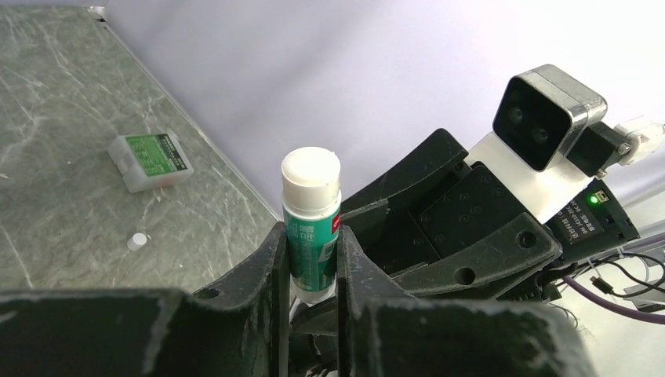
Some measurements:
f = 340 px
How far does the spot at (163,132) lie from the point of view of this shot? 656 millimetres.
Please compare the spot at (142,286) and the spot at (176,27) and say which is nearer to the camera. The spot at (142,286).
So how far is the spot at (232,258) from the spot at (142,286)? 172 millimetres.
